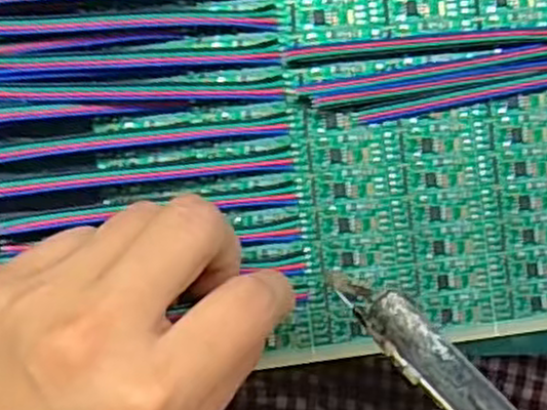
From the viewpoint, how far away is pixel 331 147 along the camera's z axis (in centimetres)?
26.9

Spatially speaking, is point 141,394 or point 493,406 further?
point 493,406

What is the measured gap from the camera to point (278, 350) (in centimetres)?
26.8

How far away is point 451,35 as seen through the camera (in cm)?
27.1

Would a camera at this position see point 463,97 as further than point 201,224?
Yes

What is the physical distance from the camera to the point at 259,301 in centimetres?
21.6

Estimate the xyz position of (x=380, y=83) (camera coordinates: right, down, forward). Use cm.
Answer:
(3.7, -4.2, 26.9)

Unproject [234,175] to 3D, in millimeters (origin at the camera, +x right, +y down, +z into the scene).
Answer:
(-13, -10, 267)

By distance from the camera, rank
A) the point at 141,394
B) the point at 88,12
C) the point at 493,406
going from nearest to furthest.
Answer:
the point at 141,394 → the point at 493,406 → the point at 88,12

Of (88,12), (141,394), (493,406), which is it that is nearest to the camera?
(141,394)

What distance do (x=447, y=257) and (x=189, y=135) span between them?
100 mm

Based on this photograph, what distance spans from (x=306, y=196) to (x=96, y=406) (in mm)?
108

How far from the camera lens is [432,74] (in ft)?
0.884

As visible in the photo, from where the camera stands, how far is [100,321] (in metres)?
0.198

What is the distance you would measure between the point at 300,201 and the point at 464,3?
9.0cm

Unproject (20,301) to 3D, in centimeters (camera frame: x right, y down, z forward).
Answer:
(-6.6, 2.5, 20.6)

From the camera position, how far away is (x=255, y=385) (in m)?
0.394

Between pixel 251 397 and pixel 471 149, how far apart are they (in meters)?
0.185

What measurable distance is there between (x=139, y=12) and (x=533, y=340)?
0.180m

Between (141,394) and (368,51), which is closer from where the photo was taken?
(141,394)

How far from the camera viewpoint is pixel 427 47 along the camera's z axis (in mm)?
271

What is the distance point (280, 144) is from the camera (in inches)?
10.54

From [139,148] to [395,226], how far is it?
0.303ft
